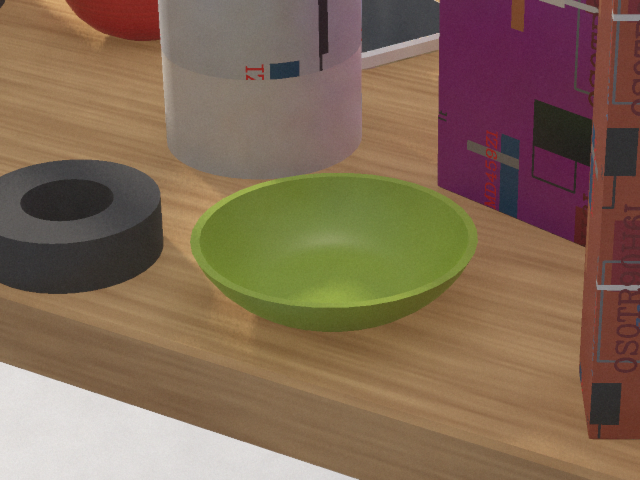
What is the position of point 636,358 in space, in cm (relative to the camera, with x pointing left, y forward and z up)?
(-9.0, 53.9, -3.4)

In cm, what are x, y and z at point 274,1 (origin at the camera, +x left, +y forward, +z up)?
(1.6, 67.5, 8.5)

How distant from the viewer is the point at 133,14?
2.614 feet

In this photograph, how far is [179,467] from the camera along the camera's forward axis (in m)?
2.100

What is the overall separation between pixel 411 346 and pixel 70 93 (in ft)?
0.794

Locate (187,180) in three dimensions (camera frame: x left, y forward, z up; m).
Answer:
(0.049, 0.708, 0.022)

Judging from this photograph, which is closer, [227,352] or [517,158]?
[227,352]

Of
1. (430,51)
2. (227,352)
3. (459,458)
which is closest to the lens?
(459,458)

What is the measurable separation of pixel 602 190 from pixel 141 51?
347 mm

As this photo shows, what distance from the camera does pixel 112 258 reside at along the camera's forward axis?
0.634 meters

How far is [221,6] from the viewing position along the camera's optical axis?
2.223ft

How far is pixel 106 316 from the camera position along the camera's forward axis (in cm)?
62.1

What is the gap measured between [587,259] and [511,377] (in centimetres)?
4.8

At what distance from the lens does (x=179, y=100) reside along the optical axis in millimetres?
709

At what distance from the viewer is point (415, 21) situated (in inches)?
32.39

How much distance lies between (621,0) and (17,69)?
1.237 feet

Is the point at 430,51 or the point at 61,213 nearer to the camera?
the point at 61,213

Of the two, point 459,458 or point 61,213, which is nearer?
point 459,458

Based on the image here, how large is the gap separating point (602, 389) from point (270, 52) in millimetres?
204

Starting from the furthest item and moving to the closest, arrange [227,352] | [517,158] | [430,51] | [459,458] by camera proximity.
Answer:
[430,51], [517,158], [227,352], [459,458]

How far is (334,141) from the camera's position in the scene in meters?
0.713

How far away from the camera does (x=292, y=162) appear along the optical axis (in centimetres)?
70.6

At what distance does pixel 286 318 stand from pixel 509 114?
0.408ft
